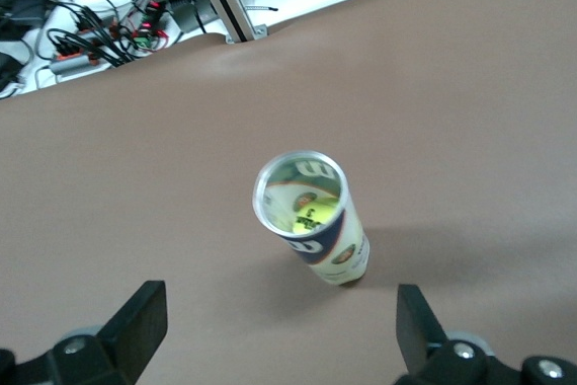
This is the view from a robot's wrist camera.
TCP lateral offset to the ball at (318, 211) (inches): 0.8 right
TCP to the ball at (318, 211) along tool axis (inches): 7.9
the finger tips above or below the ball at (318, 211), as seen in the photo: below
